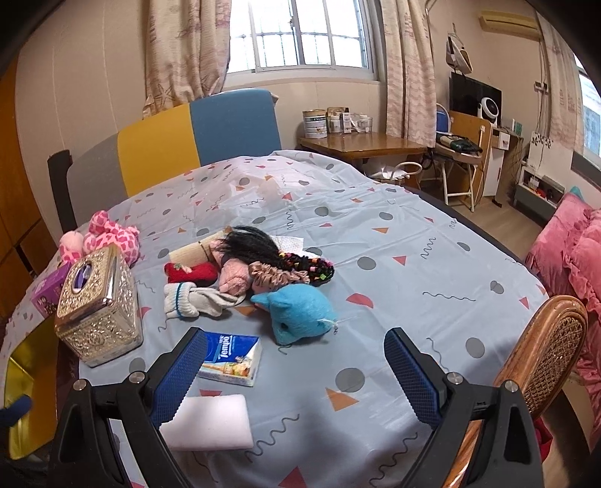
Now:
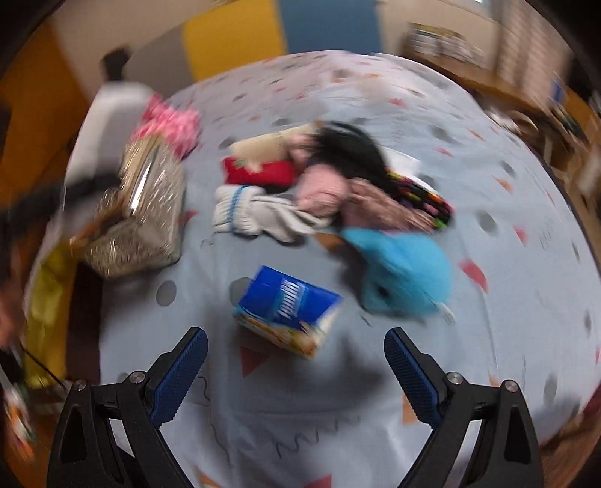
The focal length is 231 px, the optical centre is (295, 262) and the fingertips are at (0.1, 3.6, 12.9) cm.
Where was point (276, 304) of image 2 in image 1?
[217, 351]
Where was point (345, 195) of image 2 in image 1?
[249, 275]
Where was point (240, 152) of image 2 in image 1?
[175, 259]
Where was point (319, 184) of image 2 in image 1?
[232, 272]
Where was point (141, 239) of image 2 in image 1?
[115, 324]
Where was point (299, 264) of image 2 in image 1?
[229, 328]
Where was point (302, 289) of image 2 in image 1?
[232, 338]
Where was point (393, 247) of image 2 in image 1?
[278, 294]
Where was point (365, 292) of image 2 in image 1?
[276, 333]
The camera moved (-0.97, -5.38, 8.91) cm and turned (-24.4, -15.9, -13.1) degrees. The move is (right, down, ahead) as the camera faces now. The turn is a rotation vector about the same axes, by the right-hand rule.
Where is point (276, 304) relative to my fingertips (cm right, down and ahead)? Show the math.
In image 1: (217, 351)
Lens distortion: too large to triangulate
Estimated depth ≈ 17.0 cm
Right of the camera = (x − centre x) × depth ÷ focal length = (276 − 295) × 17.0 ÷ 231 = -1.4 cm
Down from the camera = (y − centre y) × depth ÷ focal length = (304 − 262) × 17.0 ÷ 231 = 3.1 cm
From the fingertips = (right, down, depth) − fingertips = (-1.4, 3.1, 17.0) − (0.1, 3.6, 12.9) = (-1.5, -0.5, 4.1) cm
Would closing now pinch that exact spot? no
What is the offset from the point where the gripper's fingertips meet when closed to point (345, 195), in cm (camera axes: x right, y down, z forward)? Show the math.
In image 1: (249, 275)
Lens distortion: too large to triangulate
Estimated depth ≈ 20.0 cm
Right of the camera ≈ 4.5 cm
Down from the camera ≈ -6.0 cm
From the fingertips = (right, down, depth) − fingertips = (4.5, -6.0, 20.0) − (0.1, 3.6, 12.9) = (4.4, -9.6, 7.1) cm
Would closing now pinch that exact spot? no
